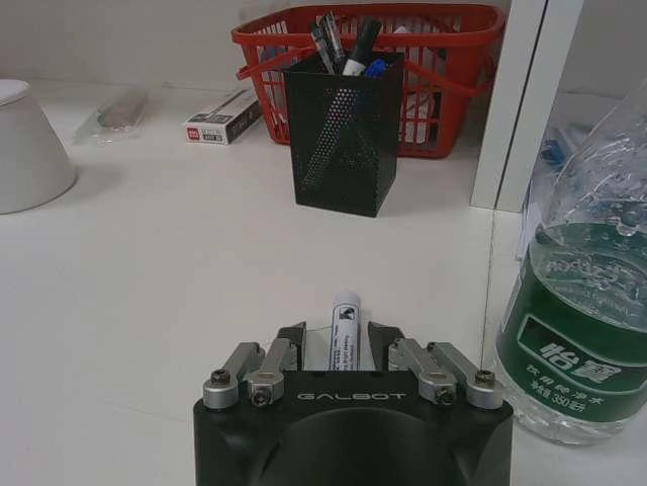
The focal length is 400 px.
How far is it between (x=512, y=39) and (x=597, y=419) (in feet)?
0.758

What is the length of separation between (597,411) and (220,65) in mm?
590

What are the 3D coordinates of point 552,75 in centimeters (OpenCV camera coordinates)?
(15.7, -11.3, 26.3)

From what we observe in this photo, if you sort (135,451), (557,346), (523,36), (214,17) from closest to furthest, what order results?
(557,346), (135,451), (523,36), (214,17)

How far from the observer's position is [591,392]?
150 mm

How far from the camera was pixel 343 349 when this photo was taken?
20.4 cm

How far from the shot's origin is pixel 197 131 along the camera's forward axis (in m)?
0.449

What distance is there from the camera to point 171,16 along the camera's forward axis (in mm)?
562

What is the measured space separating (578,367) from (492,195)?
7.57 inches

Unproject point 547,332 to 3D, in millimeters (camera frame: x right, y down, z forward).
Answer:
(88, 34, 150)

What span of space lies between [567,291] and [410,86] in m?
0.273

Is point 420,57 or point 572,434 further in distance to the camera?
point 420,57

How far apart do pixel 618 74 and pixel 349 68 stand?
33.1 centimetres

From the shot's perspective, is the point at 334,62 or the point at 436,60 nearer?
the point at 334,62

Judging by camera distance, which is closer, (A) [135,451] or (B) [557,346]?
(B) [557,346]

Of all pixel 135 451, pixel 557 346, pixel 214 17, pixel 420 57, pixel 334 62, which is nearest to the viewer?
pixel 557 346

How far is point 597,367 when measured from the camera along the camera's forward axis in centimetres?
14.1

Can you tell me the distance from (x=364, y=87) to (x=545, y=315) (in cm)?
18.0

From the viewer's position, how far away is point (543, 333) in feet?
0.500

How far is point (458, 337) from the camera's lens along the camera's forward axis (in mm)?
225

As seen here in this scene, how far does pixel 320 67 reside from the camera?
32.2 cm

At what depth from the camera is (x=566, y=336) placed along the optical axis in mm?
143

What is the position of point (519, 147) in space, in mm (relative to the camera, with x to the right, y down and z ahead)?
(149, -72, 292)
